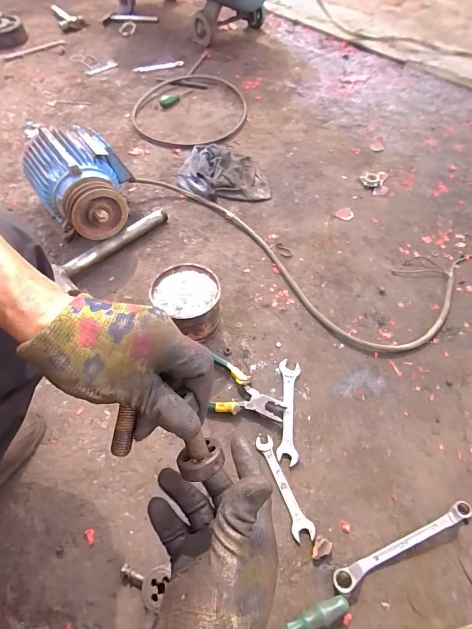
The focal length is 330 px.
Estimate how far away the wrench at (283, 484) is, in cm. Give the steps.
Edge pixels: (268, 434), (311, 541)
Real size across the view ≈ 17.8 cm
Size in the image = √((311 - 268)² + (541 - 434)²) = 115 px
Depth = focal length · real size / size in the image = 330 · 17.8 / 115 = 51.1 cm
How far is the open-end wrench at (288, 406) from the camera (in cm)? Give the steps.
Edge pixels: (295, 365), (293, 467)
Real size across the view ≈ 17.6 cm
Size in the image = √((295 - 293)² + (467 - 365)²) = 102 px
Depth = focal length · real size / size in the image = 330 · 17.6 / 102 = 56.9 cm
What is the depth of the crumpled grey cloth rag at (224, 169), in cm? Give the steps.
Edge pixels: (185, 160), (271, 197)
Real size across the view ≈ 25.8 cm
Size in the image = √((271 - 185)² + (197 - 160)²) = 94 px
Depth = focal length · real size / size in the image = 330 · 25.8 / 94 = 90.6 cm
